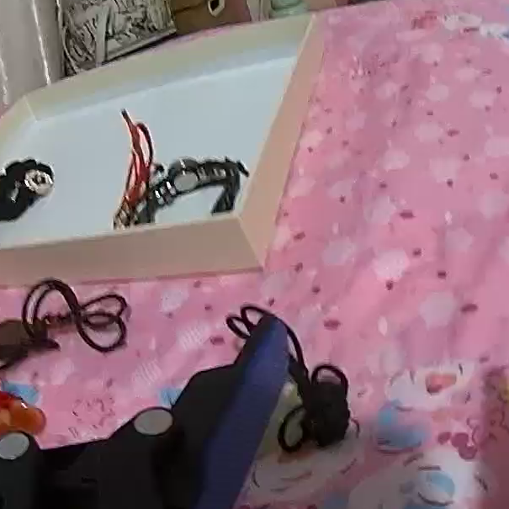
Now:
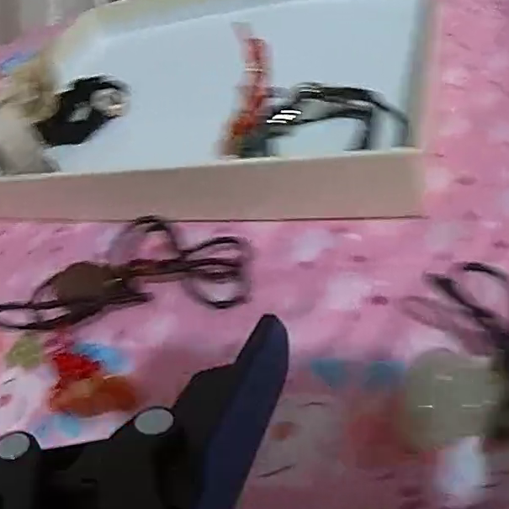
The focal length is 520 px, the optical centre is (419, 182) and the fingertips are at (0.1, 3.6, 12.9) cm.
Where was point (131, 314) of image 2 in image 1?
[43, 359]
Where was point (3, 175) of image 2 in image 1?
out of view
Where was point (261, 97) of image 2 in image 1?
[145, 174]
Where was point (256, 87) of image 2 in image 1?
[141, 166]
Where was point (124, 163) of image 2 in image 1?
[42, 236]
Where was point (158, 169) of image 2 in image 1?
[65, 240]
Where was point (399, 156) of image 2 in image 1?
[234, 220]
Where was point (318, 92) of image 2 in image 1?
[189, 166]
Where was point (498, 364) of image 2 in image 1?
[296, 390]
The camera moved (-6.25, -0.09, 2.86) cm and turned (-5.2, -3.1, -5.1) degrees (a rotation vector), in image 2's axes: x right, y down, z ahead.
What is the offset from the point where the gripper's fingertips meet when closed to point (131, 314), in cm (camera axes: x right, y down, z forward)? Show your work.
Match in image 1: (43, 359)
Lens distortion: too large to triangulate
Depth ≈ 17.7 cm
Right of the camera ≈ -11.3 cm
Down from the camera ≈ 5.2 cm
From the fingertips = (right, down, depth) − fingertips = (-11.3, 5.2, 17.7) − (0.1, 3.6, 12.9) = (-11.4, 1.6, 4.8) cm
Between the fingers? no
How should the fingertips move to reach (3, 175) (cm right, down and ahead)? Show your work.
Match in image 1: out of view, so can't triangulate
Depth ≈ 21.5 cm
Right of the camera ≈ -22.6 cm
Down from the camera ≈ -0.4 cm
From the fingertips = (right, down, depth) − fingertips = (-22.6, -0.4, 21.5) − (0.1, 3.6, 12.9) = (-22.7, -4.0, 8.6) cm
Between the fingers? no
